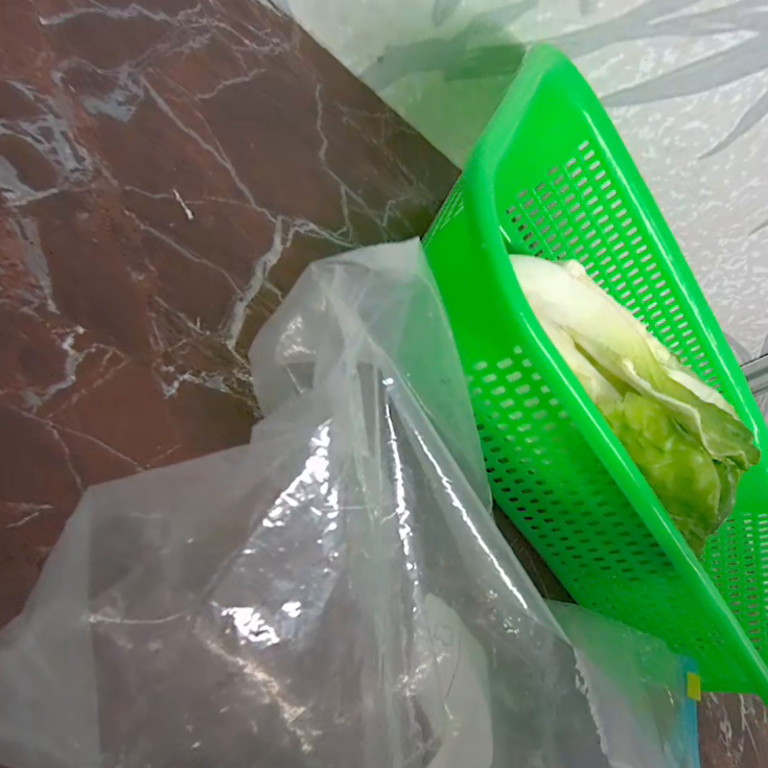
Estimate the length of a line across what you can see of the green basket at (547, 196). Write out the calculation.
Real size: about 31.3 cm
Opposite edges: (477, 144), (743, 692)
Size in the image = sqrt((743 - 477)^2 + (692 - 144)^2) = 609 px
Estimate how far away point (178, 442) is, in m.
0.250
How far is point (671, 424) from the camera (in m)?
0.325
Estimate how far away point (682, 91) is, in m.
0.516
